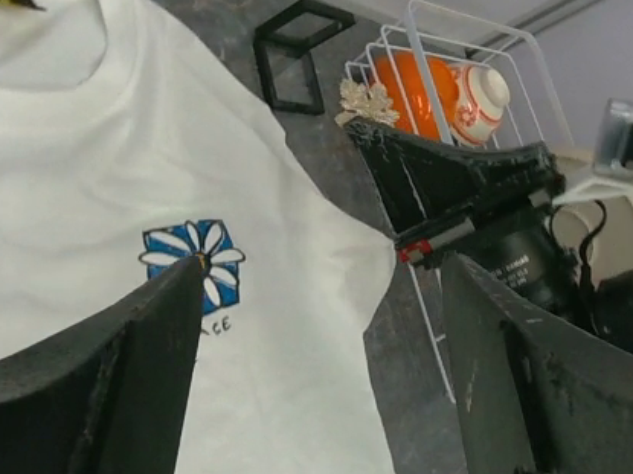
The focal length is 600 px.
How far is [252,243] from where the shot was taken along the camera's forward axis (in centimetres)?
48.4

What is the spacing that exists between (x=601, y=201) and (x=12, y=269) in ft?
1.807

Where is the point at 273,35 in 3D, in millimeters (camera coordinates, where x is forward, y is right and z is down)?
(557, -41, -191)

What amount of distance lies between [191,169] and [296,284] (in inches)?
5.09

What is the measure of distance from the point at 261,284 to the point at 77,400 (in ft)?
1.336

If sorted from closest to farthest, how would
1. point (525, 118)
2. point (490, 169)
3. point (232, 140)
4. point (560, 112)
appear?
point (490, 169), point (232, 140), point (560, 112), point (525, 118)

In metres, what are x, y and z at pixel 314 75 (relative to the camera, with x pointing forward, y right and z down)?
(0.600, -0.002, -0.165)

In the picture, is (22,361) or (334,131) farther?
(334,131)

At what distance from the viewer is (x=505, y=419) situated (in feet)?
0.332

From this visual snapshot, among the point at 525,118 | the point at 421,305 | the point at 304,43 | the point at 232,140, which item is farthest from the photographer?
the point at 525,118

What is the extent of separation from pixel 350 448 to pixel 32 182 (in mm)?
320

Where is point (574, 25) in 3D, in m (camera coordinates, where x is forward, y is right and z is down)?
(0.820, 0.366, -0.301)

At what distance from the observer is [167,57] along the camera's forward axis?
0.458 meters

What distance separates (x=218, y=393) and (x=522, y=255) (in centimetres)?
23.2

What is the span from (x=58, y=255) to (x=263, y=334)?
0.167 meters

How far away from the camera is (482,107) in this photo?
0.705 meters

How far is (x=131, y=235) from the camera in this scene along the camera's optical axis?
415mm

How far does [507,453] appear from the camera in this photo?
101 millimetres

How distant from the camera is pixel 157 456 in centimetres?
11.3

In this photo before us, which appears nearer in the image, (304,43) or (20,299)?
(20,299)

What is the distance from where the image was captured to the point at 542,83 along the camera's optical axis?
2.784ft

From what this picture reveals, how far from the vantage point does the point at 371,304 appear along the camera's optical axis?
557 millimetres

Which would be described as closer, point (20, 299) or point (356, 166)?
point (20, 299)
